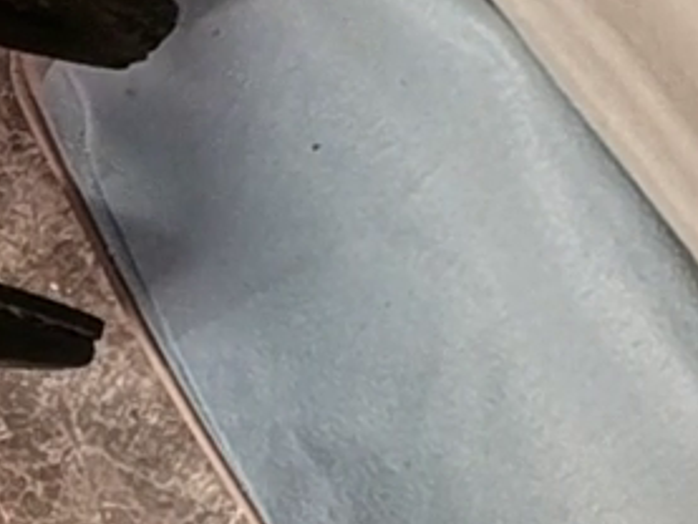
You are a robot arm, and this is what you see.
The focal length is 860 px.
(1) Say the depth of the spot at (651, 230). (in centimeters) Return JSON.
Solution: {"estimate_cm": 9.4}
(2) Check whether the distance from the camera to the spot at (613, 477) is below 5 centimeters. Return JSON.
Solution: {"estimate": false}
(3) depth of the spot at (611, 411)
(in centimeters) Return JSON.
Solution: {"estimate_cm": 9.5}
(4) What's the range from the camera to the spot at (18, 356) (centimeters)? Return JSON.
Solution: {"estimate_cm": 8.8}
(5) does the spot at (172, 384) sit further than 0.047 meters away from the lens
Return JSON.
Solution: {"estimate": true}
